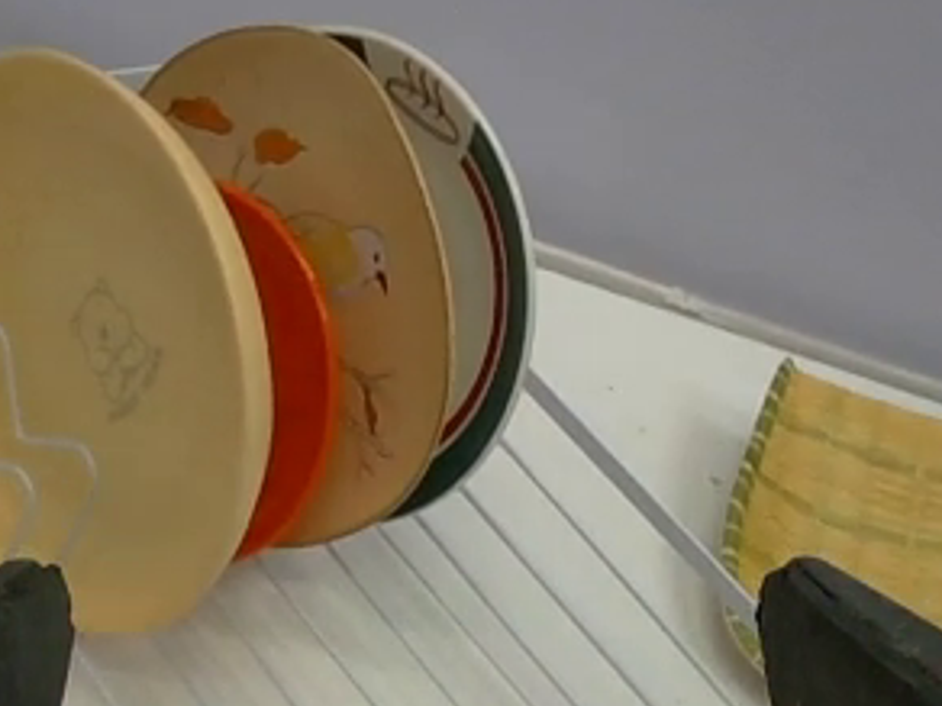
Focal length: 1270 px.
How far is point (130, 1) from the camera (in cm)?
68.9
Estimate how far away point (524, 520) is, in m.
0.62
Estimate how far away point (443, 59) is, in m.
0.72
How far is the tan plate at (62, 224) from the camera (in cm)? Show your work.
Real span ≈ 18.8 cm
Opposite edges: (27, 54), (141, 626)
Span in pixels = √((141 − 27)² + (626 − 54)²) = 583 px
Depth = focal length × real span ÷ span in pixels = 1270 × 18.8 ÷ 583 = 41.0 cm
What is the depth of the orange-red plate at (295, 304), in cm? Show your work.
Real span ≈ 11.1 cm
Opposite edges: (276, 215), (290, 524)
Span in pixels = √((290 − 276)² + (524 − 215)²) = 309 px
Depth = focal length × real span ÷ span in pixels = 1270 × 11.1 ÷ 309 = 45.6 cm
